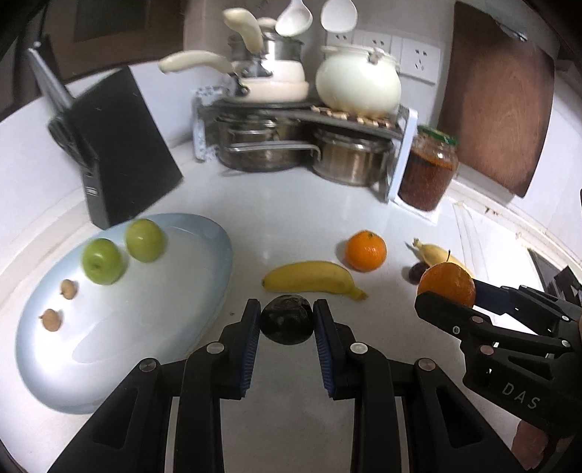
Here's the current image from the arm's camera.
Point (401, 365) has a depth from the camera of 66 mm.
Point (354, 123) has a depth from the camera of 308 mm.
Point (290, 137) has a depth from the camera of 395 mm.
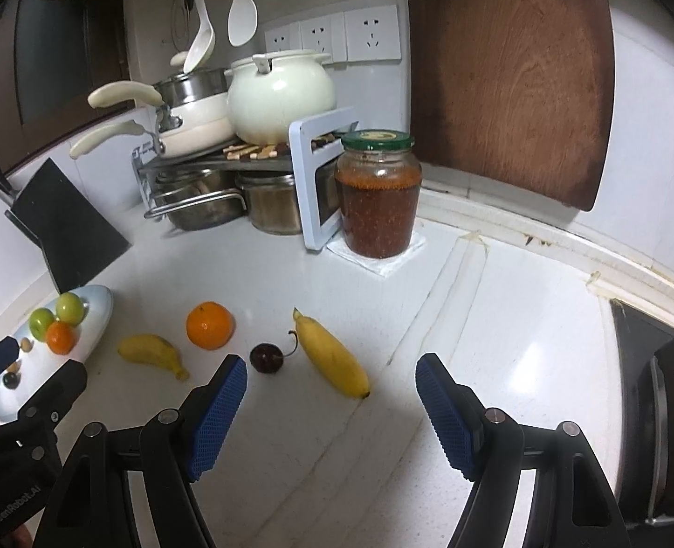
Point (195, 355) has a depth from the camera of 253 mm.
Point (403, 155) has a depth from the camera of 287 mm.
Point (539, 200) has a depth from the camera of 326 mm.
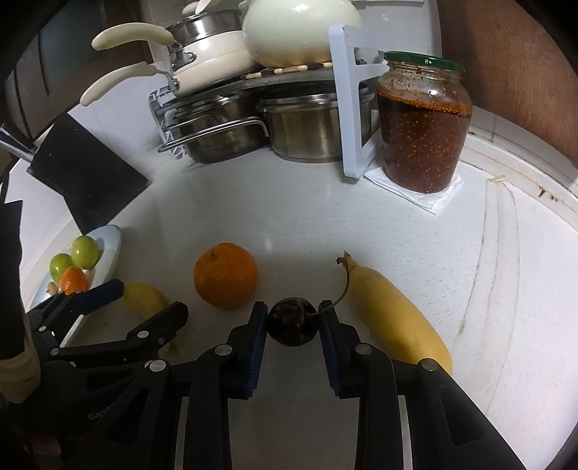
Point (246, 121) has a depth from the camera of 275 mm.
Point (402, 303) has a depth from the camera of 110 mm.
Point (472, 299) has a depth from the camera of 124 mm.
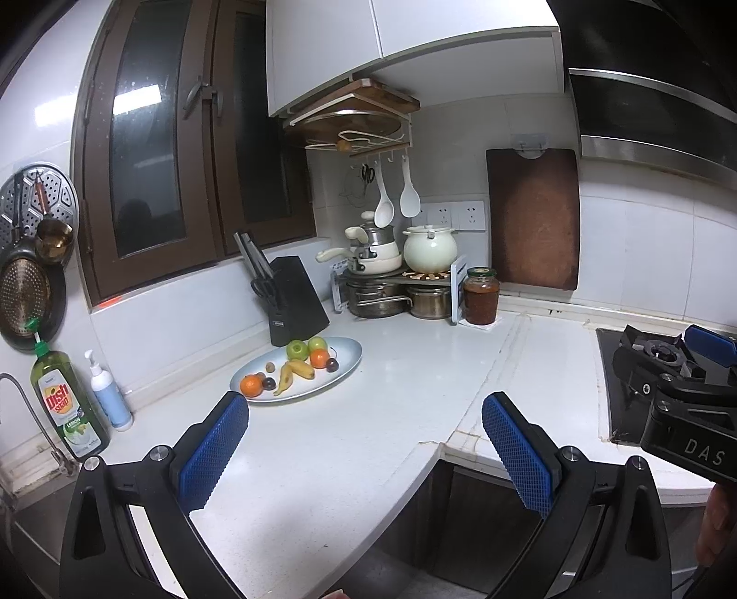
Point (412, 525) has a depth from the camera of 380 mm.
Point (230, 484) has a depth from the camera of 320 mm.
Point (208, 137) has a depth from the camera of 597 mm.
